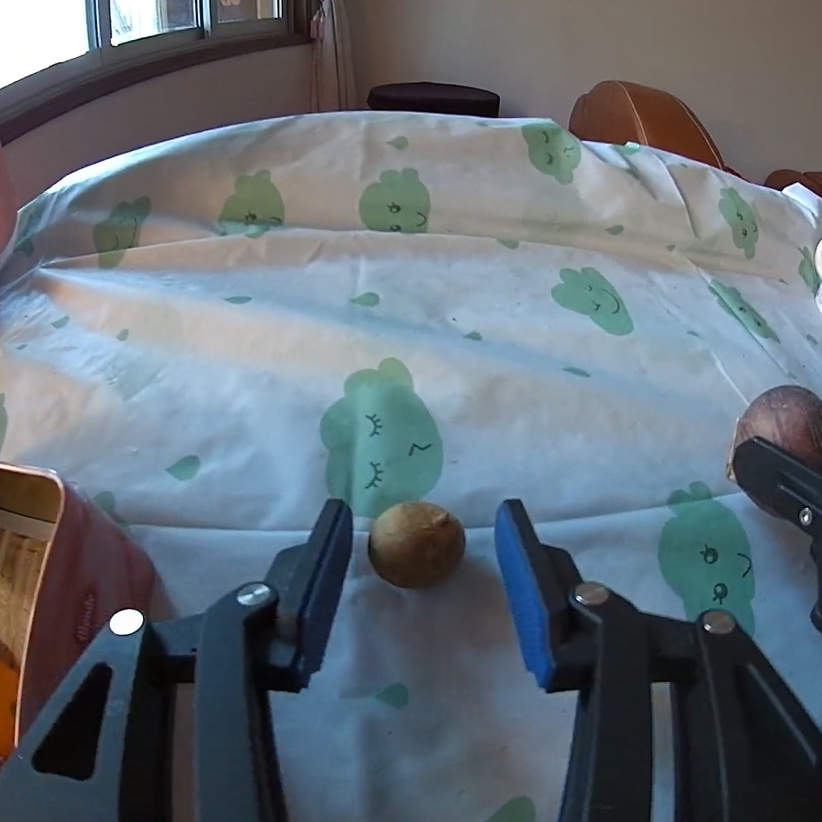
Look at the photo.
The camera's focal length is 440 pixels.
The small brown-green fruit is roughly 1.0 inches across.
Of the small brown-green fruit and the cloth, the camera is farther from the cloth.
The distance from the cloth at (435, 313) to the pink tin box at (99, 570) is 6.8 inches.
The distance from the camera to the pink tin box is 3.4 inches.
